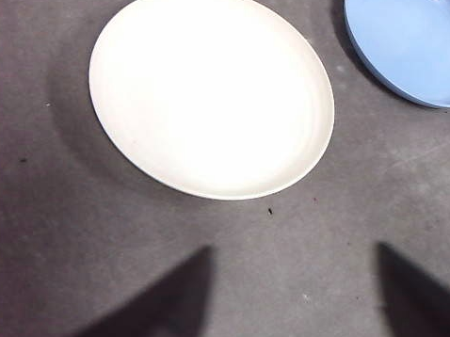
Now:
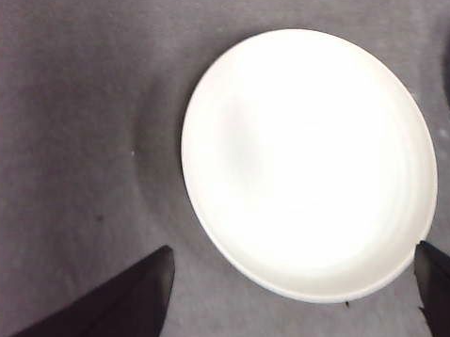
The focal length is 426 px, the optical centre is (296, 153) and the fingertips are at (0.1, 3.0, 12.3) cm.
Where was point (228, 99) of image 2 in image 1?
[132, 49]
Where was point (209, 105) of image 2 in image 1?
[113, 51]
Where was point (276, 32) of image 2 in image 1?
out of view
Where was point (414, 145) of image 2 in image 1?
[311, 75]
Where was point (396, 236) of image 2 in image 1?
[305, 148]
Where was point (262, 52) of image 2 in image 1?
[158, 7]
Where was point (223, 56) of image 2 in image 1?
[121, 11]
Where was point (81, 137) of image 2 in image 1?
out of view
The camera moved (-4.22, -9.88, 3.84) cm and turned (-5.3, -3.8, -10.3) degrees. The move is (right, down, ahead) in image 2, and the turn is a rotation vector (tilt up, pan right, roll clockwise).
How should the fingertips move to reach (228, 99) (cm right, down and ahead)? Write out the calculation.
Match in image 1: (132, 49)
Lens distortion: small
Corrected for the turn = (132, 49) rotated by (5.3, 3.8, 10.3) degrees = (184, -17)
Disparity in y = -17 - 99 = -116 px
Pixels from centre = -17 - 153 = -170 px
Depth = (focal length * move down - pixels from centre * move ahead) / disparity = (426 * (-9.88) - (-170) * 3.84) / (-116) = (-4208.88 - (-652.8)) / (-116) = -3556.08 / (-116) = 30.7 cm
Right of the camera = (x - centre x) * depth / focal length = (228 - 296) * 30.7 / 426 = -4.9 cm
Down from the camera = (y - centre y) * depth / focal length = (99 - 153) * 30.7 / 426 = -3.9 cm
Offset = (right, down, depth) - fingertips = (-4.9, -3.9, 30.7) - (0.1, 3.0, 12.3) = (-5.0, -6.9, 18.4) cm
Would the fingertips close on that exact spot? no
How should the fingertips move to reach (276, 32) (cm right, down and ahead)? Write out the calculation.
Match in image 1: out of view, so can't triangulate
Depth ≈ 32.6 cm
Right of the camera = (x - centre x) * depth / focal length = (276 - 296) * 32.6 / 426 = -1.5 cm
Down from the camera = (y - centre y) * depth / focal length = (32 - 153) * 32.6 / 426 = -9.3 cm
Offset = (right, down, depth) - fingertips = (-1.5, -9.3, 32.6) - (0.1, 3.0, 12.3) = (-1.6, -12.3, 20.3) cm
Would the fingertips close on that exact spot? no
